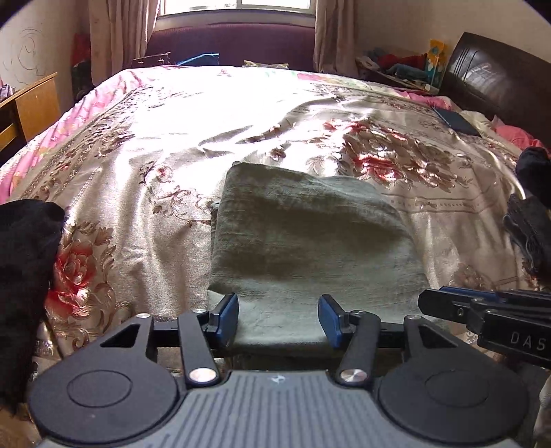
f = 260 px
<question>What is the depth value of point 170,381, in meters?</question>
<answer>About 0.055 m.</answer>
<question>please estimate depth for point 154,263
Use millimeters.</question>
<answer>Somewhere near 228 mm.</answer>
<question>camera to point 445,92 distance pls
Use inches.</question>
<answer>Depth: 46.6 in.</answer>
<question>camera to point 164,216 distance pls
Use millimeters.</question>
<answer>265 mm from the camera.</answer>
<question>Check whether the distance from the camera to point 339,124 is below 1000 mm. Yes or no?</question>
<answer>Yes.</answer>
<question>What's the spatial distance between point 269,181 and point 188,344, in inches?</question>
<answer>Close to 7.6 in.</answer>
